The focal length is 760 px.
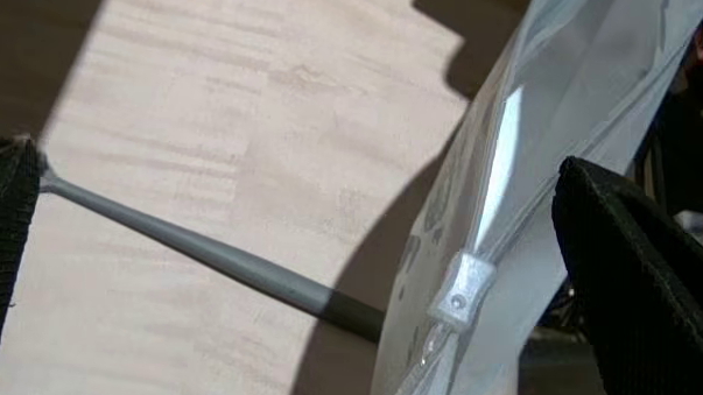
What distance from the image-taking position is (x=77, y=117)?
0.963 feet

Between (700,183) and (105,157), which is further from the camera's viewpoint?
(700,183)

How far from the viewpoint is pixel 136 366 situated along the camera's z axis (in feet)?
0.829

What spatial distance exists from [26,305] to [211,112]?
111 mm

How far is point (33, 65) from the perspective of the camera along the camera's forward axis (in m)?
0.299

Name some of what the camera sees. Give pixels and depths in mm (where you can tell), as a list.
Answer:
- toothbrush (201, 244): 277 mm
- white zip slider (463, 290)

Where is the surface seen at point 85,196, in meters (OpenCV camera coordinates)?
(-0.099, -0.001, 0.275)

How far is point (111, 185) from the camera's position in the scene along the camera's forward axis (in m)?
0.283

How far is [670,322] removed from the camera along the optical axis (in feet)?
0.326

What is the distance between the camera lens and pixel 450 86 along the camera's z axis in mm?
360

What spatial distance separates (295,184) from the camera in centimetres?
30.8

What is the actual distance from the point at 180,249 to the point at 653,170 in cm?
41.6

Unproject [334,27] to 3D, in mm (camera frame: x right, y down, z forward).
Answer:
(-9, -79, 358)

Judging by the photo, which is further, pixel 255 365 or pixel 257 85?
pixel 257 85

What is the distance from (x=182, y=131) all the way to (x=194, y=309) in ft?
0.254

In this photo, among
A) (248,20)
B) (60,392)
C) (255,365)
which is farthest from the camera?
(248,20)

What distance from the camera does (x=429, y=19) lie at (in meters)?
0.379
